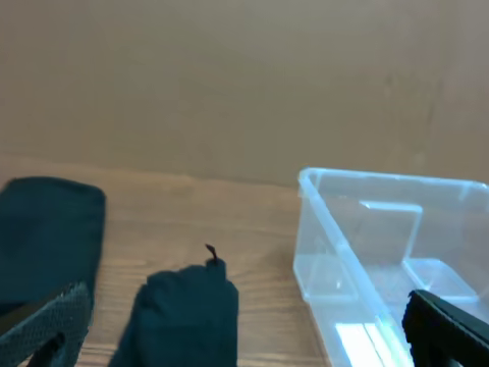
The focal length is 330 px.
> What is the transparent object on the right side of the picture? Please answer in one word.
Container
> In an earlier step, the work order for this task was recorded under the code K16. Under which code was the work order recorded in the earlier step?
Code K16
> Needed: the hand-frame displacement taking the fingertips to the small black cloth @ (181,316).
left 60 mm, down 176 mm and forward 153 mm
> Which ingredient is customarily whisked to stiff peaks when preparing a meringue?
Egg whites
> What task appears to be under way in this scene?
Apparently sorting or storing dark cloths
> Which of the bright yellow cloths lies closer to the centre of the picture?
The cloths are dark, not yellow.
